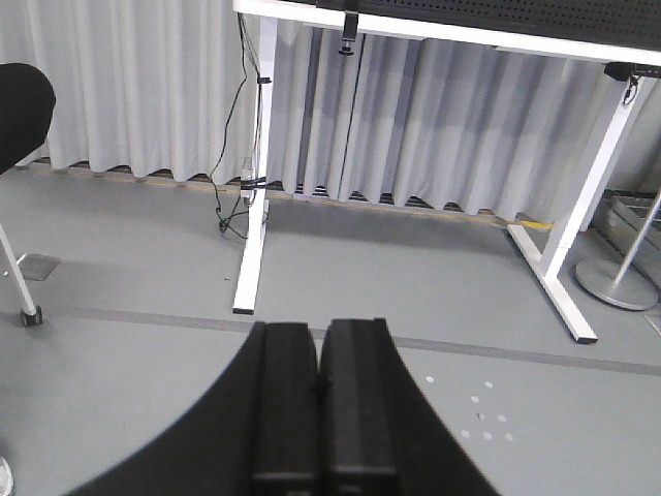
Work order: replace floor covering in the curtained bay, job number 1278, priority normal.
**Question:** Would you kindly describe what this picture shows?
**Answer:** A low view across a grey floor shows a white-framed table with a dark top in front of a pale pleated curtain, with dark gripper fingers in the foreground.

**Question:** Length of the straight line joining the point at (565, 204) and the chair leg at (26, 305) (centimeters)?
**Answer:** ~165 centimeters

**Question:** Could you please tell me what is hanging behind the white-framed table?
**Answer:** A pale grey pleated curtain

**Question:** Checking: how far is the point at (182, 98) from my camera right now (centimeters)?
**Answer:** ~193 centimeters

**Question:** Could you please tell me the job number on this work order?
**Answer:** 1278

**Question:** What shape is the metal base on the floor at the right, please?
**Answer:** It is round and flat, like a disc.

